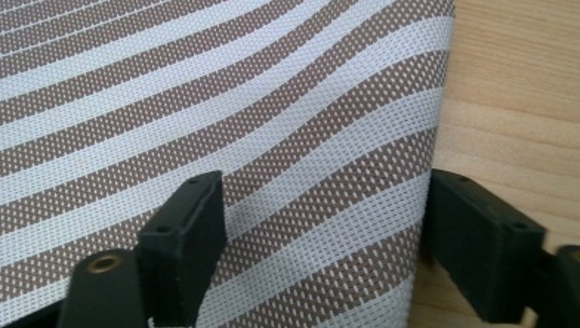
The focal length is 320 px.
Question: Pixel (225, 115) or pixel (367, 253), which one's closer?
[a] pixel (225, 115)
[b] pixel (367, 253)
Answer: b

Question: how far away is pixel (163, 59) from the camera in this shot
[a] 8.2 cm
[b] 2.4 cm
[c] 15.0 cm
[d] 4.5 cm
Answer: c

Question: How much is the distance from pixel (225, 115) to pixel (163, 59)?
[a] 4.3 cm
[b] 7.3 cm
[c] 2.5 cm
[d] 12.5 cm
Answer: a

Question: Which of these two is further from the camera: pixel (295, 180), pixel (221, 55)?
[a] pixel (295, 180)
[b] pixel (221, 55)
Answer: b

